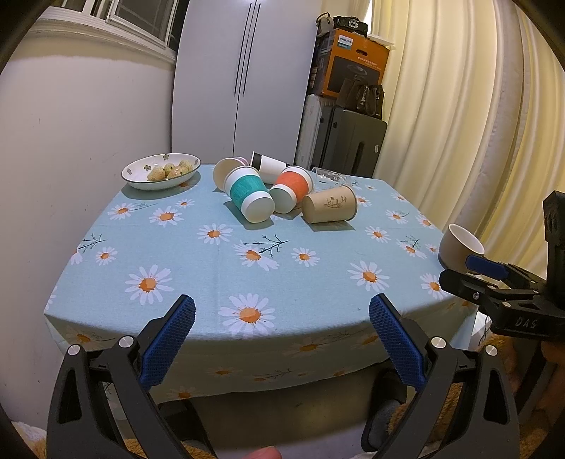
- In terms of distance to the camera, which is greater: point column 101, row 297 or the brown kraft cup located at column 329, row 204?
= brown kraft cup located at column 329, row 204
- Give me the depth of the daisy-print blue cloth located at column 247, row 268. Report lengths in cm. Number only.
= 28.4
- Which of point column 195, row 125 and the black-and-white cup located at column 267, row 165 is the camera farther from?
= point column 195, row 125
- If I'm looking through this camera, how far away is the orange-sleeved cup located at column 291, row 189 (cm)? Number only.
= 38.9
